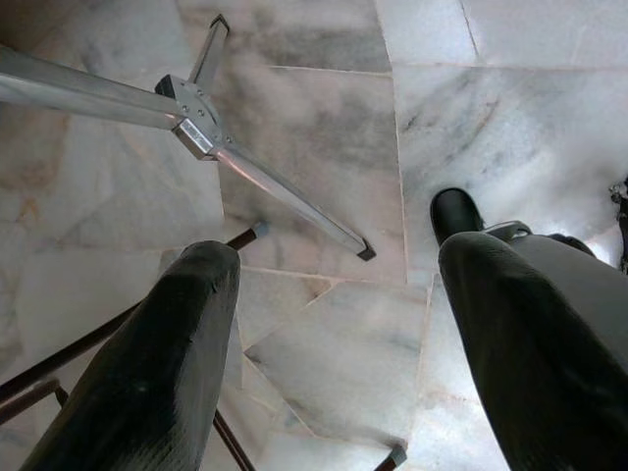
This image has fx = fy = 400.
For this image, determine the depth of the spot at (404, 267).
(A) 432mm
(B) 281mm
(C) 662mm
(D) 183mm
(C)
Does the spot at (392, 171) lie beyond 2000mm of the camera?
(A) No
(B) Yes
(A)
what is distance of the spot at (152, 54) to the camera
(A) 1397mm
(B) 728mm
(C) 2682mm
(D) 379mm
(B)
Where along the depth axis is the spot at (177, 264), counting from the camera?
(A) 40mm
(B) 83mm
(B)
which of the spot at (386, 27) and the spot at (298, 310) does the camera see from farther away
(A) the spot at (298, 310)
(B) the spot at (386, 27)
(A)
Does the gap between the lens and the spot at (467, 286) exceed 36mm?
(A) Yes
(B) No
(A)
